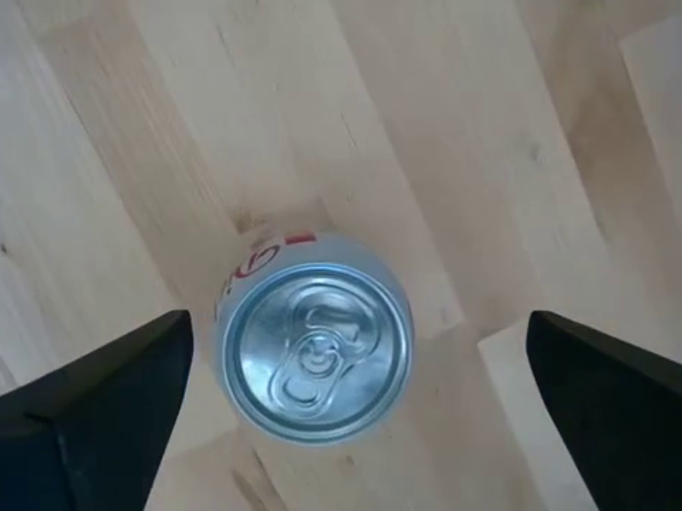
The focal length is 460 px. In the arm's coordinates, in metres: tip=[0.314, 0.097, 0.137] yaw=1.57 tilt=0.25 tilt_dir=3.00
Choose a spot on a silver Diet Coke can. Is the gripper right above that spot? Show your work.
Silver Diet Coke can: at (316, 354)
Spot straight below the gripper: (332, 260)
Offset right in the image: about -0.011 m
Offset up in the image: about -0.019 m
Image right, in the arm's axes = (cos(yaw), sin(yaw)) = (cos(1.57), sin(1.57)) = (0.001, 1.000)
Image up, in the arm's axes = (-sin(yaw), cos(yaw)) = (-1.000, 0.001)
Move = offset right * image right + offset up * image up = -0.011 * (0.001, 1.000) + (-0.019) * (-1.000, 0.001) = (0.019, -0.011) m
New position = tip + move = (0.314, 0.097) + (0.019, -0.011) = (0.333, 0.086) m
Length of the move = sqrt(0.019^2 + (-0.011)^2) = 0.022 m
Lined up (within 0.02 m)? 0.022 >= 0.02, so no
